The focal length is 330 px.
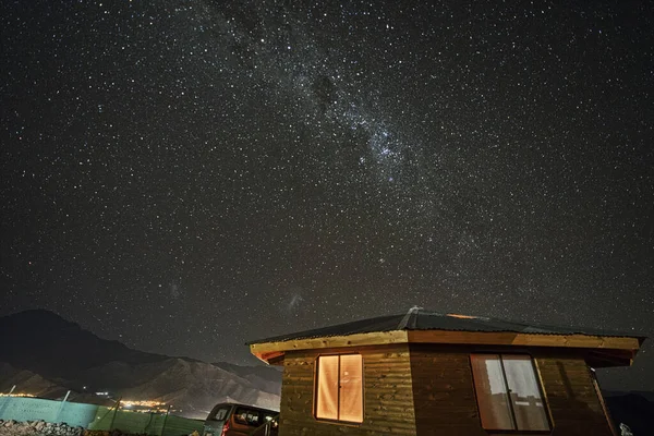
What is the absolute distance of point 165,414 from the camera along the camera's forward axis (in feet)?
60.6

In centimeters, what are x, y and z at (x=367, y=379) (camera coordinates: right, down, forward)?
(95, 376, 761)

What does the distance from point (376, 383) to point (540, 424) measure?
11.9 feet

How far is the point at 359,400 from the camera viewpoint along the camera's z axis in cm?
796

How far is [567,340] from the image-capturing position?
765cm

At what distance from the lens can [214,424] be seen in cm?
1086

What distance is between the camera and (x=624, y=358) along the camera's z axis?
9.34 metres

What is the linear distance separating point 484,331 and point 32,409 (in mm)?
20898

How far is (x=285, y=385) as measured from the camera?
9.43 meters

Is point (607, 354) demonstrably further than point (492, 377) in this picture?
Yes

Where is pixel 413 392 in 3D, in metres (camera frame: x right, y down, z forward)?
(1.80, 3.64, 6.82)

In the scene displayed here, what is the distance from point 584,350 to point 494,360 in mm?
2522

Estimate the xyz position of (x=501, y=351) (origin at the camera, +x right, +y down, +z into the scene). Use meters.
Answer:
(4.10, 3.13, 7.69)

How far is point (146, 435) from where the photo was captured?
16.9 meters

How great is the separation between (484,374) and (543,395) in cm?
137

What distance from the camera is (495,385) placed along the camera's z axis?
7.40m

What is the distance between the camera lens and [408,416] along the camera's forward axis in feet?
22.0

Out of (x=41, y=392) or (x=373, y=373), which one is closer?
(x=373, y=373)

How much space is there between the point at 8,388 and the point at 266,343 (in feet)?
299

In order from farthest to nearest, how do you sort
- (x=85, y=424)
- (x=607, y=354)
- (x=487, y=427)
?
(x=85, y=424), (x=607, y=354), (x=487, y=427)

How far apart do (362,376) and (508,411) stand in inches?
128

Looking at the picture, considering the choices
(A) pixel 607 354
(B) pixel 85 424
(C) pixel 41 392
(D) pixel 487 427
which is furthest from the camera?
(C) pixel 41 392
